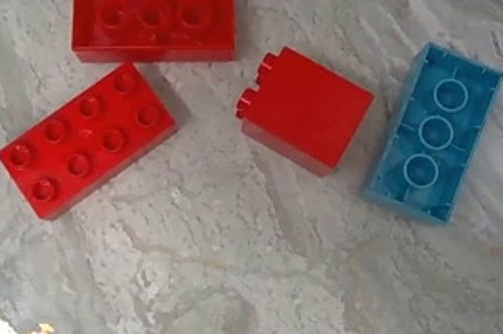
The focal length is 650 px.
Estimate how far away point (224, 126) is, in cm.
26.8
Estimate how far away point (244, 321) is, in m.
0.255
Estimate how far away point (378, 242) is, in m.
0.259
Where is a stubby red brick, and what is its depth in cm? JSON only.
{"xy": [306, 109], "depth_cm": 23.7}
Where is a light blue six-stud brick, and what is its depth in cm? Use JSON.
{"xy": [435, 133], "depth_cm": 24.8}
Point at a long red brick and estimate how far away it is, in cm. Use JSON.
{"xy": [88, 139], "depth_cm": 24.9}
